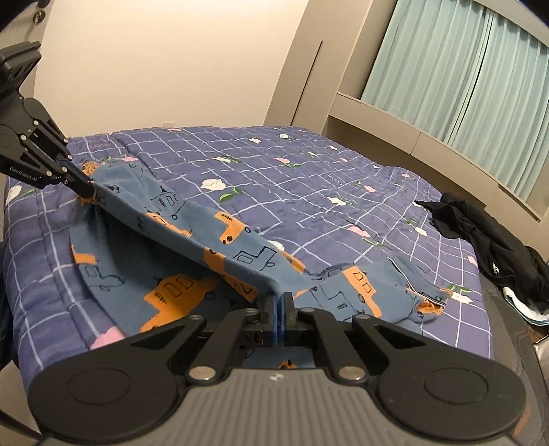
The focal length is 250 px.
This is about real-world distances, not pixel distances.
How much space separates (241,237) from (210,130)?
599 millimetres

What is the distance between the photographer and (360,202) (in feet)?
2.004

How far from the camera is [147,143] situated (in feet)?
1.682

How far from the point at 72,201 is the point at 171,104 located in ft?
4.446

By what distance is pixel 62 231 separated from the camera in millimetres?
226

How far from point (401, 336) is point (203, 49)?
1.743m

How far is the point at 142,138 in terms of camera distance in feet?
1.724

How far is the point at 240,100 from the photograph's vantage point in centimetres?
173.6

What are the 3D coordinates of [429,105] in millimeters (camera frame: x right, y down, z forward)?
(1282, -1120, 1659)

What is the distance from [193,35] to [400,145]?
1.547 m

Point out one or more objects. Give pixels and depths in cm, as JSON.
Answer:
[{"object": "pants", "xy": [144, 274], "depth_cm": 21.5}]

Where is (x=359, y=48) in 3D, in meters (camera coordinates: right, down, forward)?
(0.636, -1.481, 1.505)

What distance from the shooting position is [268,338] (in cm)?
9.4

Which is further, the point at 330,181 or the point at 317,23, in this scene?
the point at 317,23

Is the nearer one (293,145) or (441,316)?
(441,316)

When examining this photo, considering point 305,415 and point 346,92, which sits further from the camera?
point 346,92

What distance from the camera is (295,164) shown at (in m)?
0.691

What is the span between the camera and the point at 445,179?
1471mm
